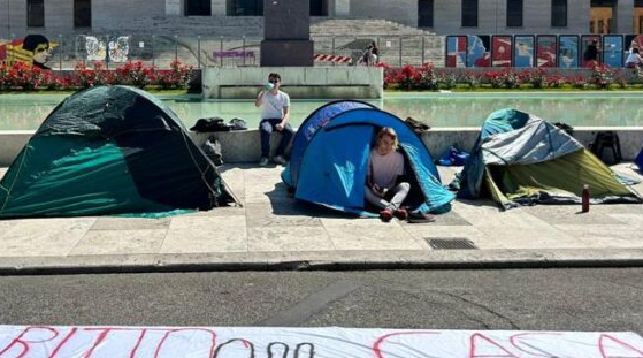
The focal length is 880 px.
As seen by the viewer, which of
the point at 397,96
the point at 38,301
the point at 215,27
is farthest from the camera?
the point at 215,27

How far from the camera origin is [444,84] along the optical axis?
39.6 m

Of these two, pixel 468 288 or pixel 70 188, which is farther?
pixel 70 188

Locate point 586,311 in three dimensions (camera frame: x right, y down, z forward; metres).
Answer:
(2.26, 1.13, 7.50)

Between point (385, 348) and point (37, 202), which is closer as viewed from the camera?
point (385, 348)

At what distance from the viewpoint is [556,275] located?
348 inches

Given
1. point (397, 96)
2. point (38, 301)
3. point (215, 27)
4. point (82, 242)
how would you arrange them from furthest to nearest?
point (215, 27) → point (397, 96) → point (82, 242) → point (38, 301)

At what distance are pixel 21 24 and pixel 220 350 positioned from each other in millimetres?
64322

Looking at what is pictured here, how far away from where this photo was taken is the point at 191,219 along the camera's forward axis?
11.4m

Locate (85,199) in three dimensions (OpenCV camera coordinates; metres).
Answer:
(-3.08, 0.27, 11.47)

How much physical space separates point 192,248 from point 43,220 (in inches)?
101

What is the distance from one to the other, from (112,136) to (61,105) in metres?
0.88

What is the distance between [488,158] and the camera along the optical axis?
12.8 meters

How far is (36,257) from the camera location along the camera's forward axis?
9.24 m

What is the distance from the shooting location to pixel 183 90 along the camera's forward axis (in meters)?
36.4

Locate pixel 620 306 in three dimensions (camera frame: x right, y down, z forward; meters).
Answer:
(2.60, 1.11, 7.63)

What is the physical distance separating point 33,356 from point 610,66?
43381 millimetres

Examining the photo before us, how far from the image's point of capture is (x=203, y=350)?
6250mm

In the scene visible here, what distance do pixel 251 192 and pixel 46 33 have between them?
182 feet

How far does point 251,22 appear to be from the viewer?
5667 centimetres

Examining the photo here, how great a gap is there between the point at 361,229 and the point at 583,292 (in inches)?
129

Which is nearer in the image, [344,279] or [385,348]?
[385,348]

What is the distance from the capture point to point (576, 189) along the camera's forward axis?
12853mm
